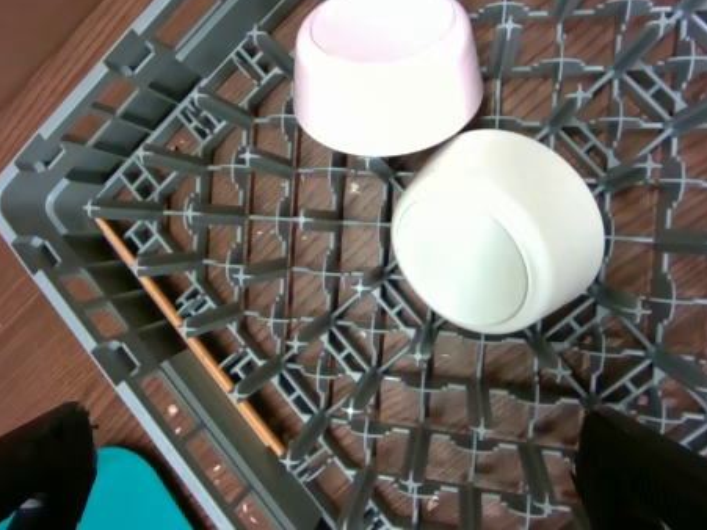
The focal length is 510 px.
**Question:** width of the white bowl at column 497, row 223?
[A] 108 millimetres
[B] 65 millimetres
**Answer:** A

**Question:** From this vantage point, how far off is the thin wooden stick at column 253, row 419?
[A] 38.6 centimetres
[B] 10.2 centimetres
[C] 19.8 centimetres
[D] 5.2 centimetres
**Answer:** A

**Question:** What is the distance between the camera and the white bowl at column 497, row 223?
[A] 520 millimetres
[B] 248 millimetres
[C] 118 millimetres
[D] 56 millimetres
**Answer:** B

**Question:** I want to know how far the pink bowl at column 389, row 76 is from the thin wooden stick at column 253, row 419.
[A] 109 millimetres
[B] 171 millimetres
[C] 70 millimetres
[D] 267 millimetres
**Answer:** D

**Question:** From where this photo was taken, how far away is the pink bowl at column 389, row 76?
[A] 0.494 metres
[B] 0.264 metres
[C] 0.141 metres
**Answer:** B

